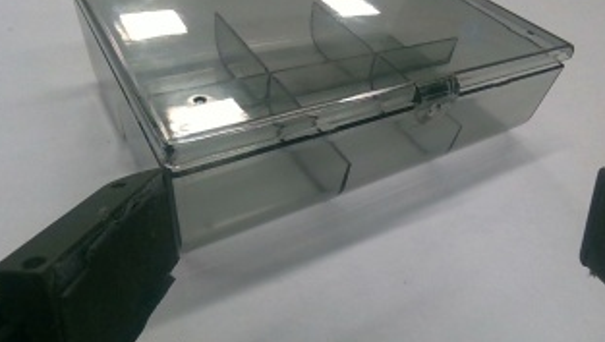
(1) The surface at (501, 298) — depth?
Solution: 145 millimetres
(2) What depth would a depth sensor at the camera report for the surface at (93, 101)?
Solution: 201 millimetres
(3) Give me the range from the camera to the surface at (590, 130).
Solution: 233 millimetres
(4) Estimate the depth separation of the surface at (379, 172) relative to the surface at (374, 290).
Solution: 36 millimetres
